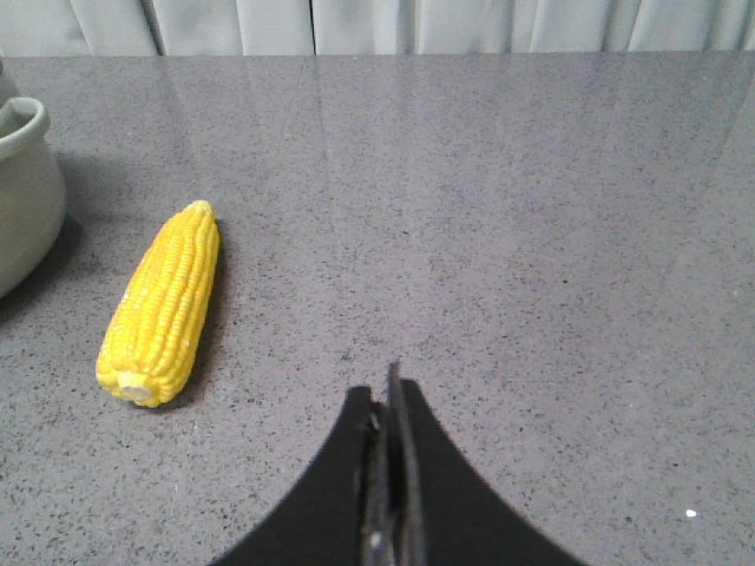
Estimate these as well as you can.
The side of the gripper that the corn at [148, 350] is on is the left.
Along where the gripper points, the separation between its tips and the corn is 186mm.
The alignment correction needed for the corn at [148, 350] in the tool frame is 129mm left and 84mm down.
